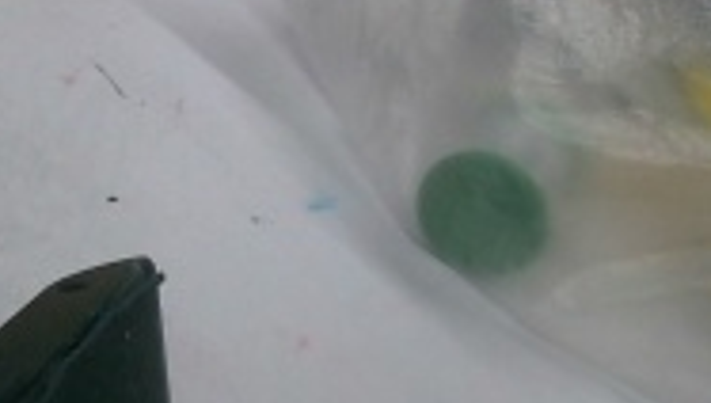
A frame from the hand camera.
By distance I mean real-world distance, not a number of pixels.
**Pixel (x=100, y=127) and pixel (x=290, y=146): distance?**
5.8 cm.

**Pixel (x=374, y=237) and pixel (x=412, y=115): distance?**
3.8 cm.

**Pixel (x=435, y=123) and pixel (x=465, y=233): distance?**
3.3 cm.

